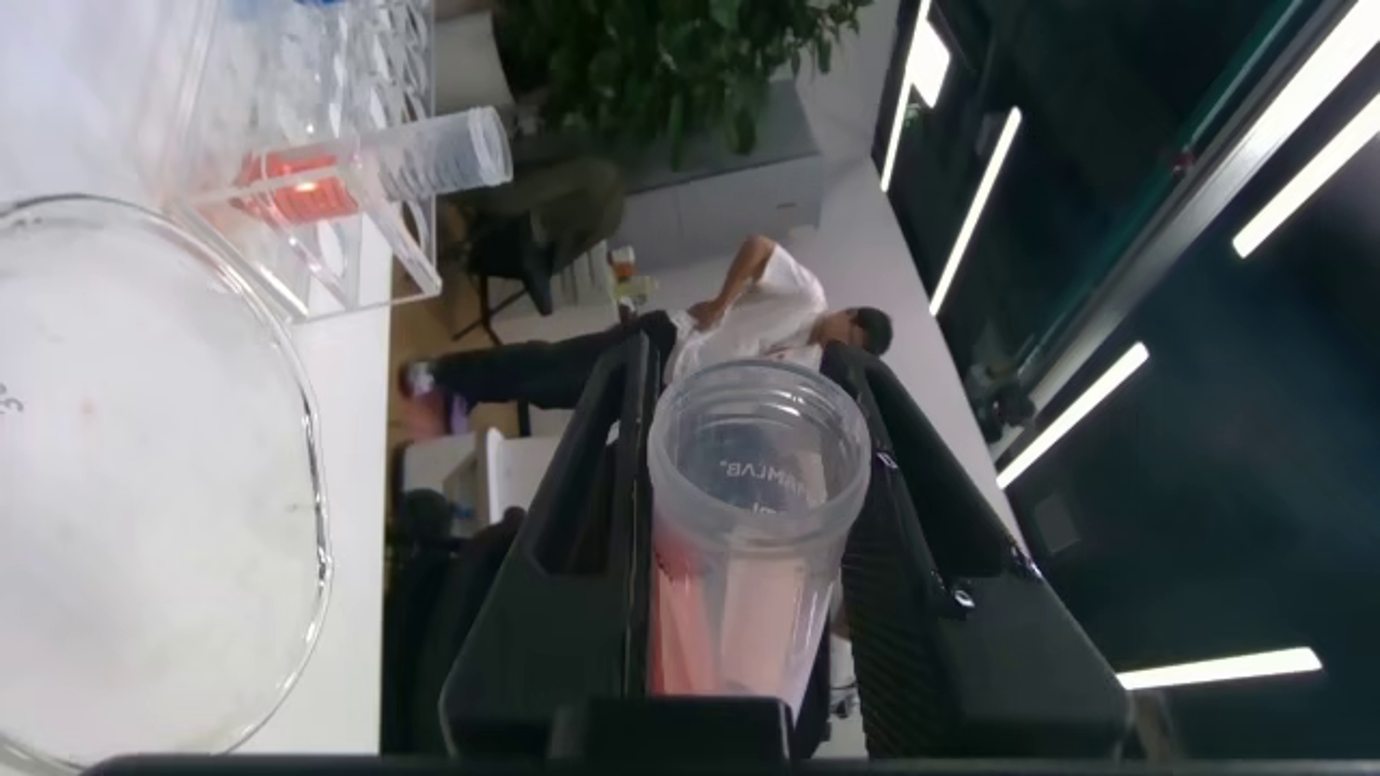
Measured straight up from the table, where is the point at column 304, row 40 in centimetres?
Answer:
2.6
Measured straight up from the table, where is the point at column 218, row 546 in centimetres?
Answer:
0.0
